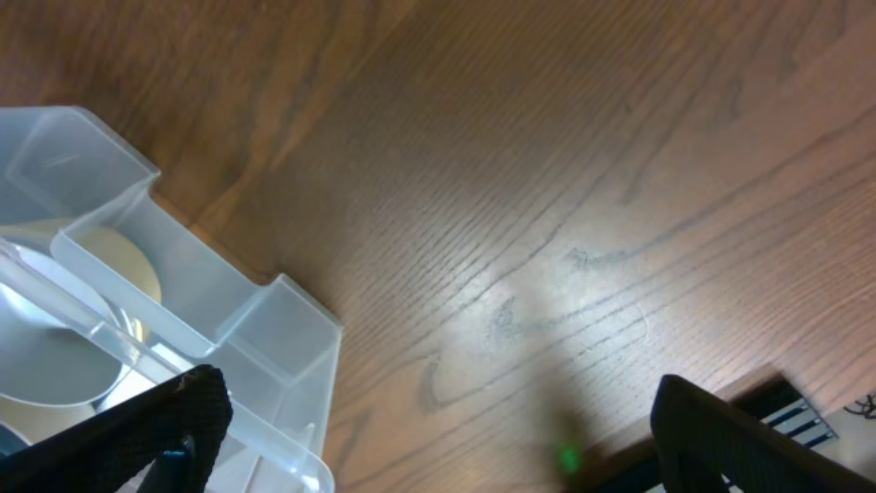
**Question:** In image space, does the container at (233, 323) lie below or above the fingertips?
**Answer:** In the picture, the container at (233, 323) is above the fingertips.

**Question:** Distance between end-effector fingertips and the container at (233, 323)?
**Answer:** The gap between the jaw tips and the container is about 286 millimeters.

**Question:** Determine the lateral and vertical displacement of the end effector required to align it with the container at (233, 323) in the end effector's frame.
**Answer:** The alignment correction needed for the container at (233, 323) in gripper coordinates is 154 millimeters left and 123 millimeters down.

